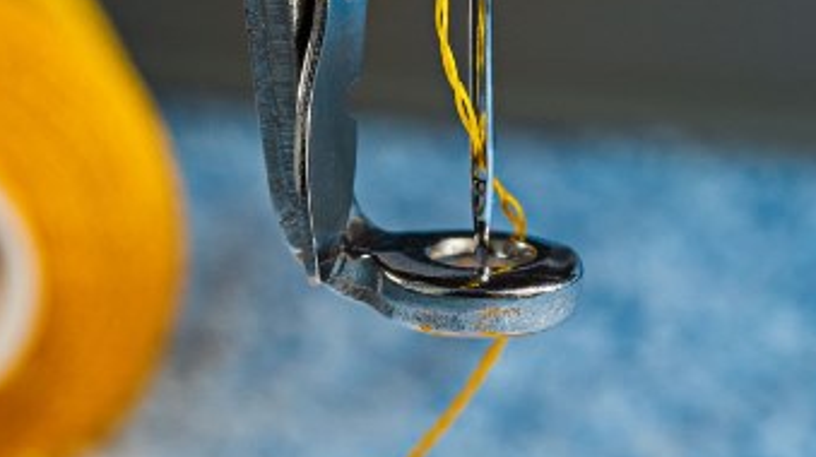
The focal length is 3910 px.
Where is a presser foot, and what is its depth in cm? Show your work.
Position in the image: (458, 280)
Opposite edges: (326, 270), (576, 289)
Size in pixels = sqrt((576 - 326)**2 + (289 - 270)**2) = 251 px
Actual size ~ 1.1 cm
Distance = focal length * actual size / size in pixels = 3910 * 1.1 / 251 = 17.1 cm
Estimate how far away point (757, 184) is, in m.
0.277
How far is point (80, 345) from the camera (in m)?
0.229
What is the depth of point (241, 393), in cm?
24.1
